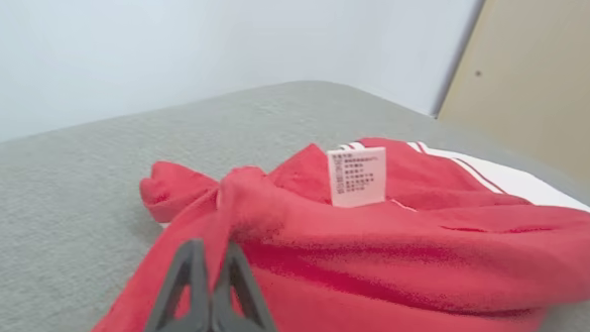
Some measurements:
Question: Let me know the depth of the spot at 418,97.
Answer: ~1302 mm

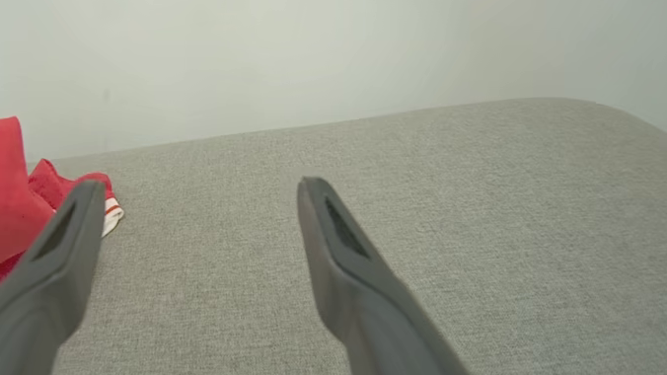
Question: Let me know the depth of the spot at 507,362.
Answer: ~229 mm

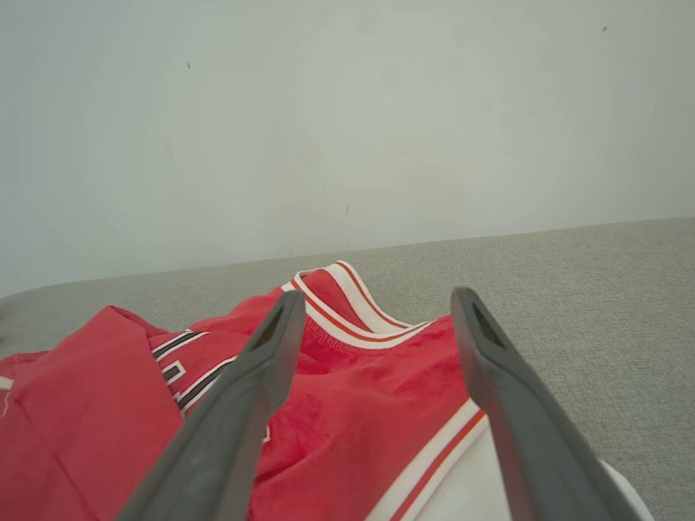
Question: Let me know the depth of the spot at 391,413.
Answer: ~178 mm

